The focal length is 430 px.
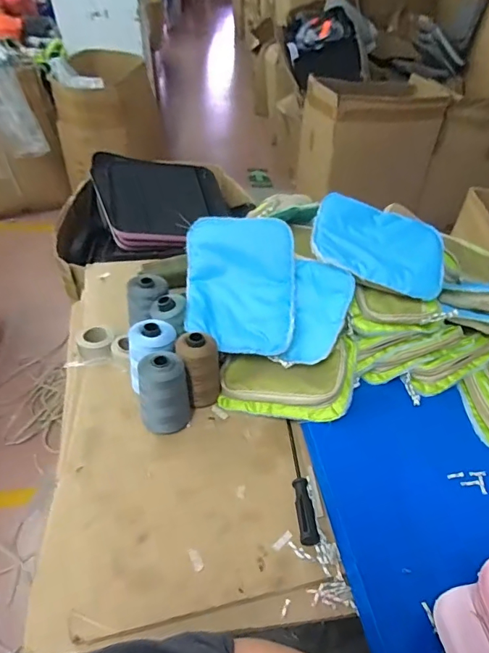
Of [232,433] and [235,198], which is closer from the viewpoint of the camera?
[232,433]

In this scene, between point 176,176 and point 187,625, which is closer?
point 187,625

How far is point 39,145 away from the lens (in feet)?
6.959

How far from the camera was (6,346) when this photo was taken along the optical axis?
1.673 meters

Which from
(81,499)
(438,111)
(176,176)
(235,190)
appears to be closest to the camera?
(81,499)

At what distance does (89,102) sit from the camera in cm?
205.7

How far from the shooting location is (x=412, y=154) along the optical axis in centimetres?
219.8

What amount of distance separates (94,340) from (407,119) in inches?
77.37

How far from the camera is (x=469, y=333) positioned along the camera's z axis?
29.56 inches

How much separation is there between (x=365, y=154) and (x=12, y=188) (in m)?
1.681

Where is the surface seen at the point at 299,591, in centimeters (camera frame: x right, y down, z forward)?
(6.4, 31.1, 45.9)

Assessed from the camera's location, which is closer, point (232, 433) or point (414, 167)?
point (232, 433)

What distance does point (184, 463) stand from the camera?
58.5 centimetres

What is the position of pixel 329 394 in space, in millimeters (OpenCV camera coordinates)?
(128, 104, 620)

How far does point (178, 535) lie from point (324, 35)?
2.612 meters

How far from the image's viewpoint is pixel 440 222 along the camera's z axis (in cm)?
238.6

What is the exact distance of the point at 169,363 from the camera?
1.905ft

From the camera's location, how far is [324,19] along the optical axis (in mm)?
2414

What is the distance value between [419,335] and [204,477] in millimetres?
421

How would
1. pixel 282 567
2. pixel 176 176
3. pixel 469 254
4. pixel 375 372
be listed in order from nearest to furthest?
pixel 282 567 → pixel 375 372 → pixel 469 254 → pixel 176 176

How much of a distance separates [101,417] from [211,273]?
0.278 metres

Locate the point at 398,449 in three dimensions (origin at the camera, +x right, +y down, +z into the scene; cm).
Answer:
(22.4, 18.1, 58.7)

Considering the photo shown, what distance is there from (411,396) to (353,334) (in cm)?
13.8
